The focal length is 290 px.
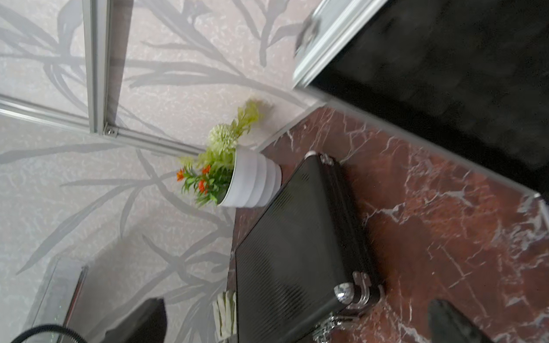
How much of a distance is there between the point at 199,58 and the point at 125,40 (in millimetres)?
123

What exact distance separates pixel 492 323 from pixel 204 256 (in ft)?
2.43

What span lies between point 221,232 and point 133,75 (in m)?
0.48

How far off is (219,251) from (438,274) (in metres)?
0.69

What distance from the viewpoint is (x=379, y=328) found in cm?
34.6

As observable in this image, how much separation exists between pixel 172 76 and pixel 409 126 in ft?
1.77

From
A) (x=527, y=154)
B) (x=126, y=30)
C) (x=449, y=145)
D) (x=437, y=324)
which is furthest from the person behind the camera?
(x=126, y=30)

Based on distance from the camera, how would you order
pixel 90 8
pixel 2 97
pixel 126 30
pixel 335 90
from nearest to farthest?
pixel 335 90 → pixel 90 8 → pixel 126 30 → pixel 2 97

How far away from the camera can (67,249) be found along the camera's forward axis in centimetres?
73.3

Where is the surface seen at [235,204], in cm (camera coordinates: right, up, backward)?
(-7.7, -6.0, -60.9)

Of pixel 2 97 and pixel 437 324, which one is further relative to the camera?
pixel 2 97

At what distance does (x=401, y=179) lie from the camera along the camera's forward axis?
1.163 ft

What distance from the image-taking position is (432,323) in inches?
3.68

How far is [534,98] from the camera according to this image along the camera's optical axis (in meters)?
0.13

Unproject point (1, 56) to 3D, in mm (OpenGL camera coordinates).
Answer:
(-518, 207, -574)

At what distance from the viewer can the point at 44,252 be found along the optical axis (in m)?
0.71

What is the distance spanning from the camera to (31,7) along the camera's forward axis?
0.46 metres

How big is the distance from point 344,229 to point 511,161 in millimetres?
211

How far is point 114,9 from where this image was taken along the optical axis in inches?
17.47

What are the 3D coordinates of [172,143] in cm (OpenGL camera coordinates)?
(-29.3, 7.8, -86.8)

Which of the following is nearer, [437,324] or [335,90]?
[437,324]

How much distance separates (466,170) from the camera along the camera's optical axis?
285 mm

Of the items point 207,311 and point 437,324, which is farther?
point 207,311
